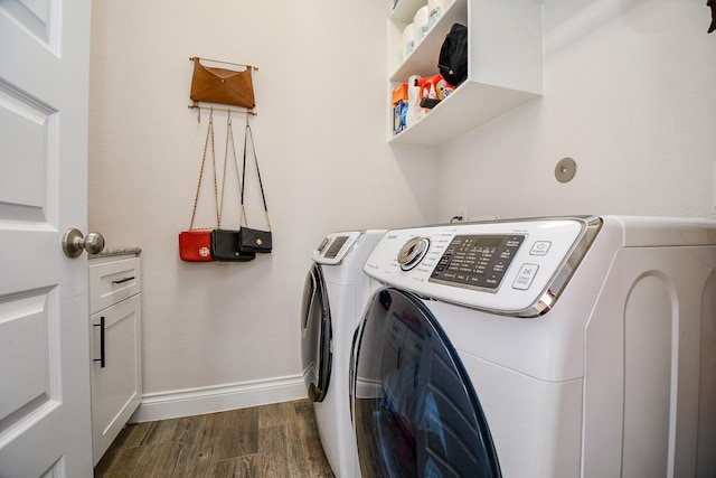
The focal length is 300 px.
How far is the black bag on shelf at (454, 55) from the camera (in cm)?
121.9
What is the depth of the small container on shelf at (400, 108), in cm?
175.9
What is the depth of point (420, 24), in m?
1.517
